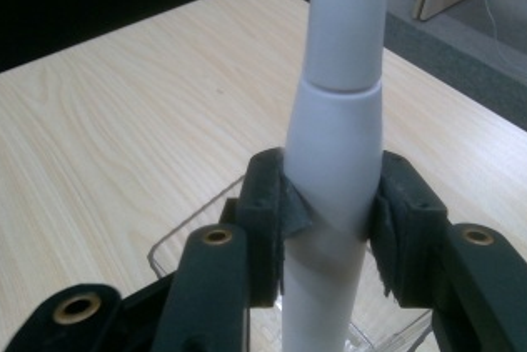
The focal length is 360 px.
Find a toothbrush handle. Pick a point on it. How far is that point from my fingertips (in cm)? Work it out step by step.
Where the fingertips would meet: pixel (319, 174), depth ≈ 11.2 cm
Toothbrush handle: pixel (336, 144), depth ≈ 8.0 cm
Ahead = object depth − fingertip depth = 8.0 − 11.2 = -3.2 cm
Right of the fingertips ≈ 0.1 cm
Down from the fingertips ≈ -0.8 cm
Straight-line distance = √(ahead² + right² + down²) = √((-3.2)² + 0.1² + (-0.8)²) = 3.3 cm
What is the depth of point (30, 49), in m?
0.544
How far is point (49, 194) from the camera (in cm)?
31.0
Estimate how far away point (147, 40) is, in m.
0.446
